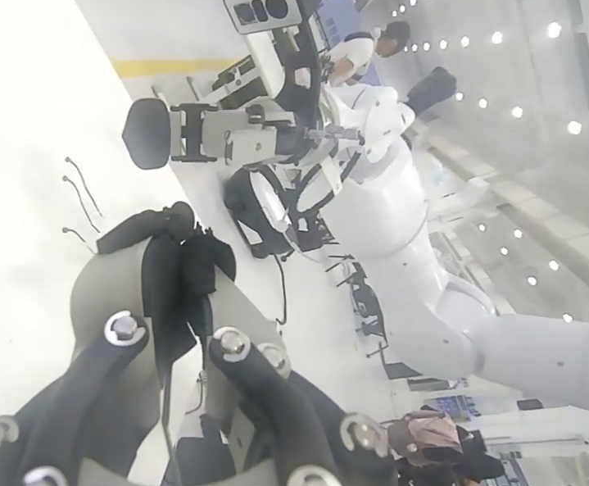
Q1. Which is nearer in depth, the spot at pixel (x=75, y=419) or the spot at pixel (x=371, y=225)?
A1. The spot at pixel (x=75, y=419).

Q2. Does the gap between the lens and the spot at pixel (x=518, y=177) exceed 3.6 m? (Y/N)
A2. Y.

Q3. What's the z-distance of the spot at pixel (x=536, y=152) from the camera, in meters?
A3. 6.255 m.

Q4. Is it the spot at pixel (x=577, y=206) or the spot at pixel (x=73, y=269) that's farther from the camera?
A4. The spot at pixel (x=577, y=206).

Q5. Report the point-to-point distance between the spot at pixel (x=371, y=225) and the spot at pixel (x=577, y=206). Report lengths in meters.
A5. 6.500 m.

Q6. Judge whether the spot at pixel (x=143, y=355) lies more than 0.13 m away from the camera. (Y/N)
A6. N.

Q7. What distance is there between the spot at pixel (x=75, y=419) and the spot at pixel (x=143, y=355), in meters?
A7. 0.022 m.

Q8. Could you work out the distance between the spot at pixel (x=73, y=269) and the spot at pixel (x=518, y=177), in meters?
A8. 7.177 m.

